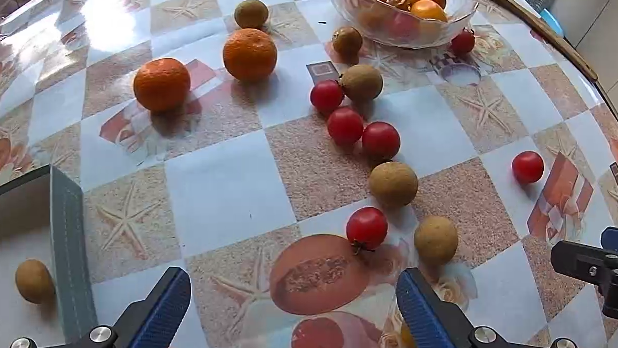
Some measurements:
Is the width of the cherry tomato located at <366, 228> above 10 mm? Yes.
